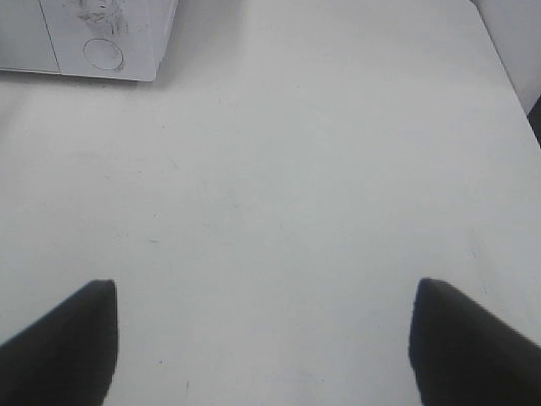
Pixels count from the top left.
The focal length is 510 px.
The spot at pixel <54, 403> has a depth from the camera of 0.09 m.
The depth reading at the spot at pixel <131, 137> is 0.48 m.
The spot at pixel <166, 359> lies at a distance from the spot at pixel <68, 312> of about 0.27 m.
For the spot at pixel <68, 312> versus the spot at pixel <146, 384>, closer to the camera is the spot at pixel <68, 312>.
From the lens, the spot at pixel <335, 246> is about 0.42 m away.
